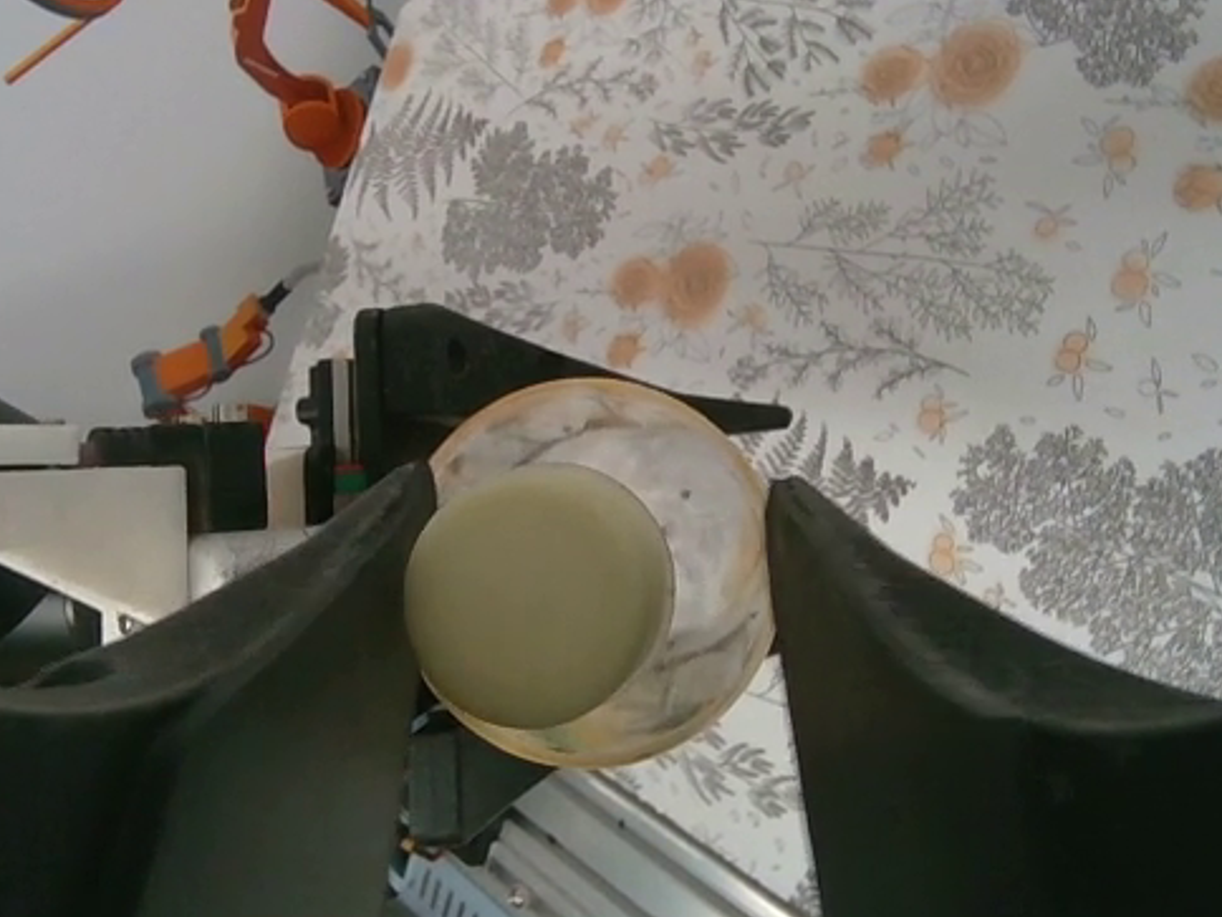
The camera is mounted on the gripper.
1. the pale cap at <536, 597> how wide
3.1 cm
